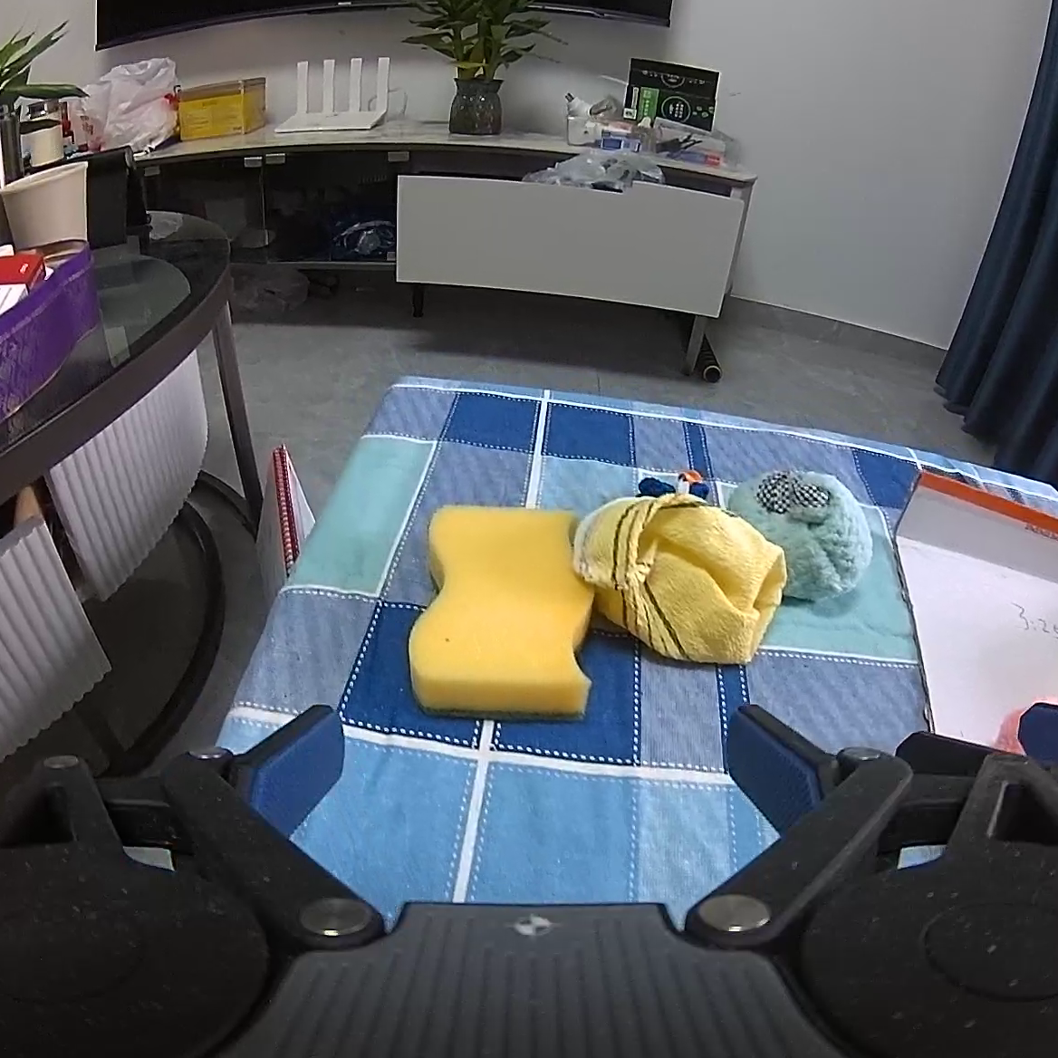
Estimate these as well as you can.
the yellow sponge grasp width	0.06 m
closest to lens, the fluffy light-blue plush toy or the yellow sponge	The yellow sponge
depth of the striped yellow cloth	0.28 m
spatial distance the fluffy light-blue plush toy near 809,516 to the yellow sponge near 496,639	0.16 m
